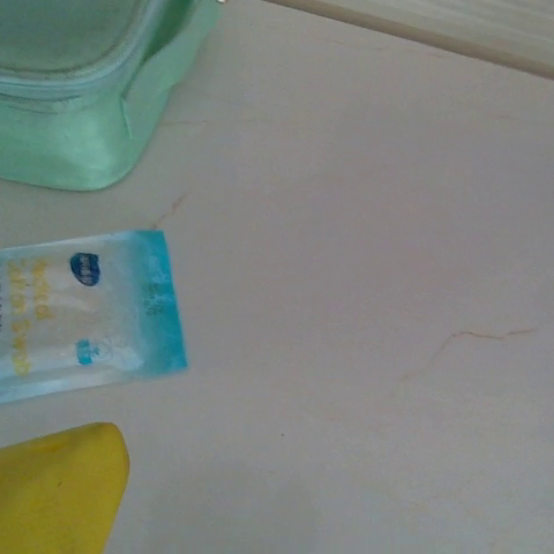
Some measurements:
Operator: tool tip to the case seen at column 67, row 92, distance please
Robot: 230 millimetres
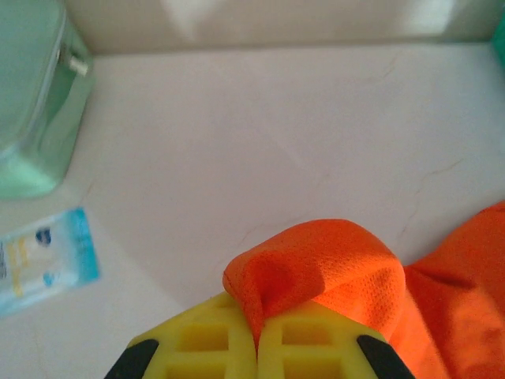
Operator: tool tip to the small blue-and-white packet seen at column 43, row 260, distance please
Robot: 347 millimetres
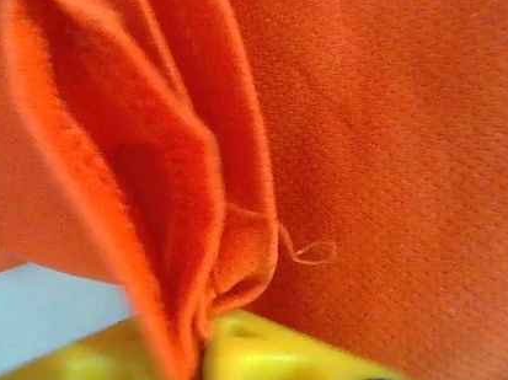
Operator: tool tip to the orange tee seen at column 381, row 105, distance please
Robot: 65 millimetres
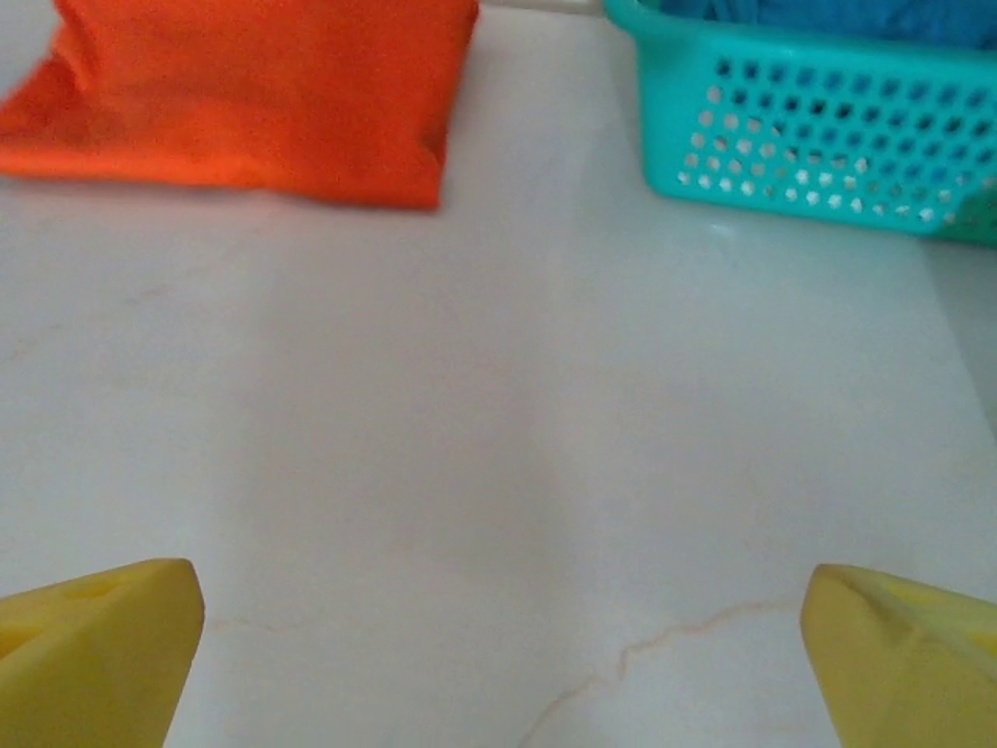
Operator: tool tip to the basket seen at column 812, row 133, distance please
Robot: 258 millimetres
